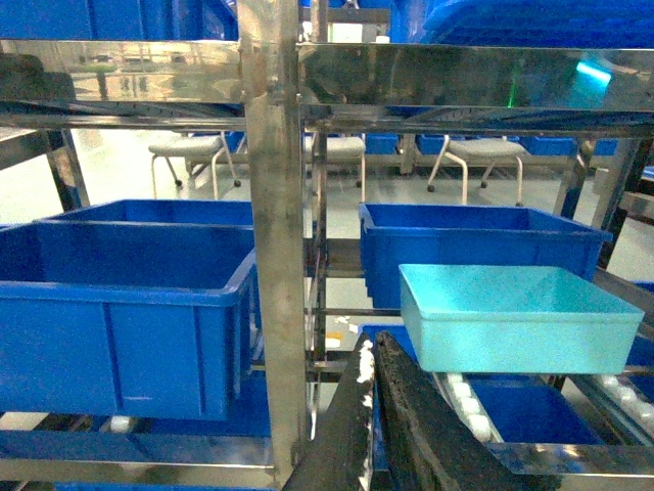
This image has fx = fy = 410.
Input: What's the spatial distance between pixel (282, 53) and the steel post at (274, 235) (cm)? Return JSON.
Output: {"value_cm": 12.6}
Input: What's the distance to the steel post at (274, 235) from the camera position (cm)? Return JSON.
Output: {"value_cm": 31.5}
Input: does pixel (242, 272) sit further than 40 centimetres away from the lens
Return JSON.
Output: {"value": true}
